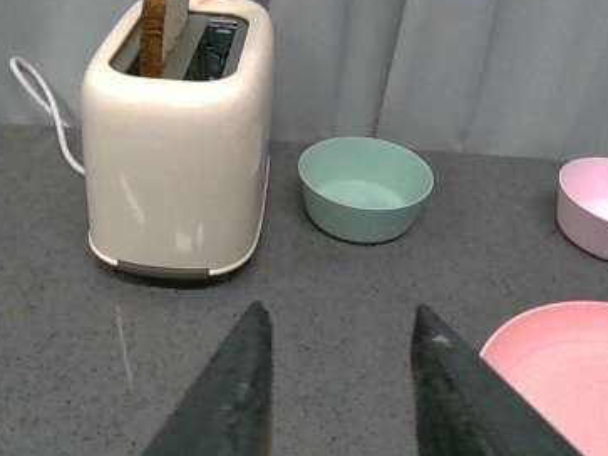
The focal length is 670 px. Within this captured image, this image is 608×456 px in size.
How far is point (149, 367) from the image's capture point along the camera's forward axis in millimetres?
446

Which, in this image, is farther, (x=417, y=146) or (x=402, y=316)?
(x=417, y=146)

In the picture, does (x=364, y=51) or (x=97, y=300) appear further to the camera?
(x=364, y=51)

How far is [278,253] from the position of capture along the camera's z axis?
559mm

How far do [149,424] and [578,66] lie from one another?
1.745ft

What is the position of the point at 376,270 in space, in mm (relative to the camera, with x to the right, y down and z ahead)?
(58, 34, 551)

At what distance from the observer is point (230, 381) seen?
0.259ft

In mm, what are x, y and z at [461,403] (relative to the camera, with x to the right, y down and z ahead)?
(18, 20, 78)

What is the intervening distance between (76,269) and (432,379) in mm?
478

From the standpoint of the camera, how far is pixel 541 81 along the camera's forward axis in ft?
2.24

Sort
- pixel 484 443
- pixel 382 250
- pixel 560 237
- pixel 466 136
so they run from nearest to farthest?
pixel 484 443, pixel 382 250, pixel 560 237, pixel 466 136

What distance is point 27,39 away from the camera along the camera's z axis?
67.5cm

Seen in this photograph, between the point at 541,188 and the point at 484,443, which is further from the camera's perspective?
the point at 541,188

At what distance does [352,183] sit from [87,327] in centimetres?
29.0

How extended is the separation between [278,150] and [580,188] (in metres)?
0.30

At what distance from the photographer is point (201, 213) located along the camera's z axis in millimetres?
472

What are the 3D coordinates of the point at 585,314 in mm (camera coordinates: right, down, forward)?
(195, 60, 477)

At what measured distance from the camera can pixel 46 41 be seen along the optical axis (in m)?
0.68

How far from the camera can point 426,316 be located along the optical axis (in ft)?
0.33

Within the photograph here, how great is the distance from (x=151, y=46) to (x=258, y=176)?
0.417 feet

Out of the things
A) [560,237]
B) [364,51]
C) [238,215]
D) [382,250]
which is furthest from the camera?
[364,51]

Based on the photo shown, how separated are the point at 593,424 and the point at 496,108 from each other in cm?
36.7

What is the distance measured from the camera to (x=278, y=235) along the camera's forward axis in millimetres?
582
